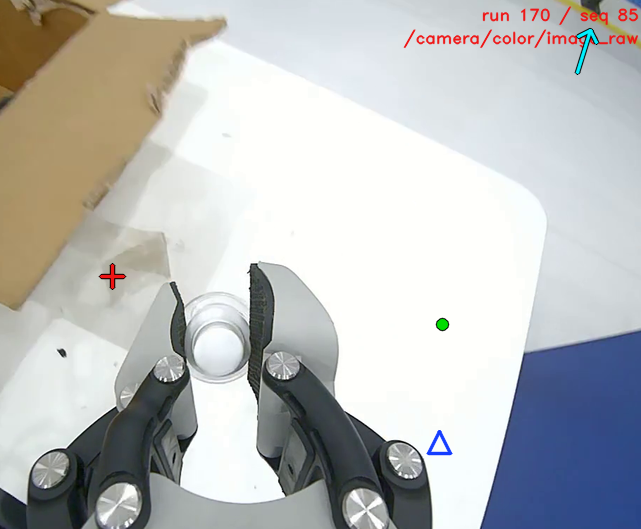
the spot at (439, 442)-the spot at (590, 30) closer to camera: The spot at (439, 442)
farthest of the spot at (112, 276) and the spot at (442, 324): The spot at (442, 324)
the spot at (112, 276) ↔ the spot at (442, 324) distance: 37.0 cm
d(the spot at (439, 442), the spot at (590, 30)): 295.2 cm
